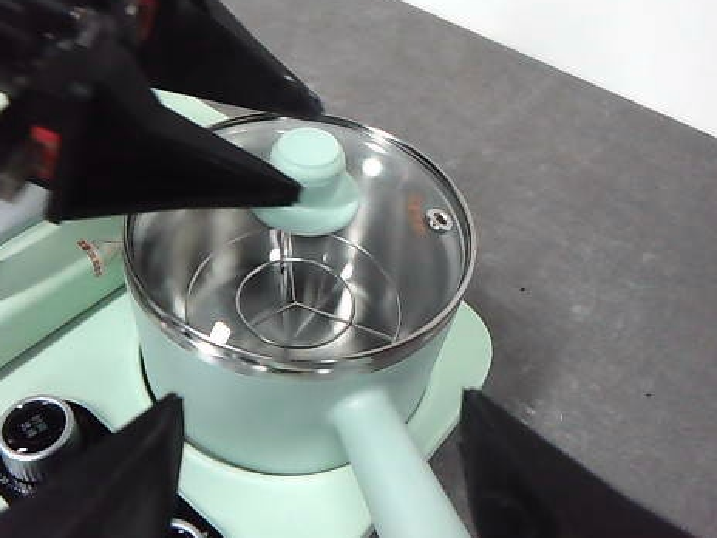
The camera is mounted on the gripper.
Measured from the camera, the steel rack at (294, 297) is 35.4 centimetres away.
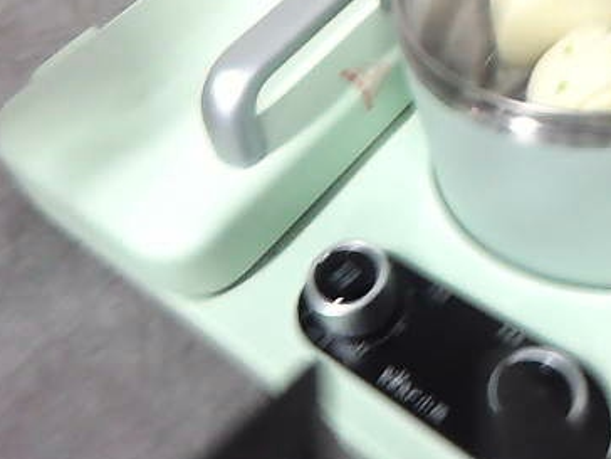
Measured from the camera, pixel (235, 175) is 32.1 centimetres away.
